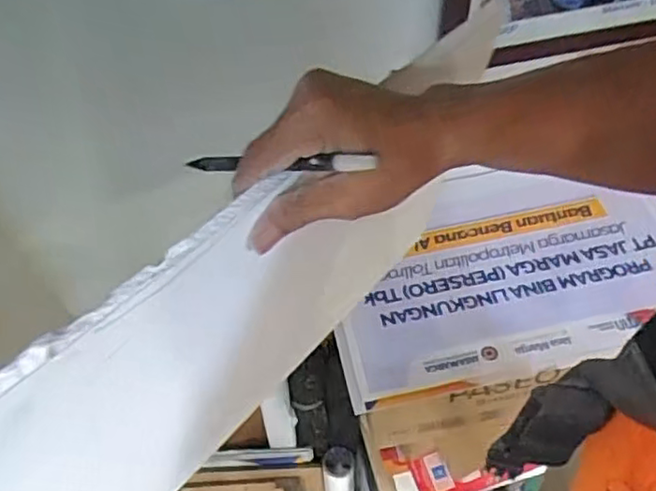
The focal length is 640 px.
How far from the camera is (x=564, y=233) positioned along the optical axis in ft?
4.34

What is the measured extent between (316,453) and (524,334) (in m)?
0.87

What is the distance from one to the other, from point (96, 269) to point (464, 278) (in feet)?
2.47

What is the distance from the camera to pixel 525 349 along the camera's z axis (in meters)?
1.14

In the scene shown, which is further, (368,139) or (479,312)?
(479,312)

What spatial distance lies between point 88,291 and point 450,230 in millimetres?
786

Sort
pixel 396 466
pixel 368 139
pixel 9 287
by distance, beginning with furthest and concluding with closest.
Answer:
pixel 396 466 > pixel 9 287 > pixel 368 139

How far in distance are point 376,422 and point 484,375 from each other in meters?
0.32

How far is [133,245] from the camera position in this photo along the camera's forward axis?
129.7 centimetres

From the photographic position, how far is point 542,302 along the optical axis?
1.22 m

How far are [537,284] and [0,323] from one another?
44.48 inches

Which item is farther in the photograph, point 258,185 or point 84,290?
point 84,290

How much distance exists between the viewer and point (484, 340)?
1.16 metres

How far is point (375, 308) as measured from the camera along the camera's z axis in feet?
3.96

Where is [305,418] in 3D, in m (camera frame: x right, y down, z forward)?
(-0.062, 0.470, 1.742)

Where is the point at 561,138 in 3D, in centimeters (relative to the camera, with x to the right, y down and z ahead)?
(14.2, -6.5, 38.9)

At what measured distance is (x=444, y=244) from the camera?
4.321 ft

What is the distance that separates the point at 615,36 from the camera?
3.830ft

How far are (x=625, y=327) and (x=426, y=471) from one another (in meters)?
0.75

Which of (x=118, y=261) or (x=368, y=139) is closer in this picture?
(x=368, y=139)

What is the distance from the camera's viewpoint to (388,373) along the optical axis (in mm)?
1109

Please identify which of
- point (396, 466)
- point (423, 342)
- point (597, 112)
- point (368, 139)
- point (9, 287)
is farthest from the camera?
point (396, 466)

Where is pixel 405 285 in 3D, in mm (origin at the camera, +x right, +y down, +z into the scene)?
(150, 78, 1248)
